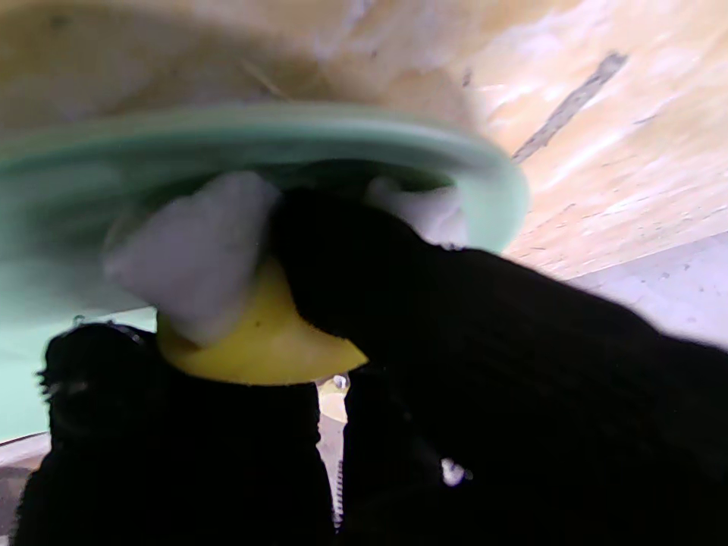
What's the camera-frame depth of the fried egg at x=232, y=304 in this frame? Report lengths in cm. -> The fried egg at x=232, y=304 sits about 7.4 cm away.
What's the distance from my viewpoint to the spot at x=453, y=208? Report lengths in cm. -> Looks like 9.7 cm.
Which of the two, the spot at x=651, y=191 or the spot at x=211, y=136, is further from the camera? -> The spot at x=651, y=191 is further away.
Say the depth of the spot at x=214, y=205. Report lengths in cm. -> Roughly 6.9 cm.
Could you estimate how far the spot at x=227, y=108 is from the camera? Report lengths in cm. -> It's roughly 6.5 cm from the lens.
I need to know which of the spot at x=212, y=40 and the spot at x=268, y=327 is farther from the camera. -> The spot at x=268, y=327 is the more distant one.
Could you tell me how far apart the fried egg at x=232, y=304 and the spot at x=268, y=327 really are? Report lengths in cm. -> They're about 0.9 cm apart.
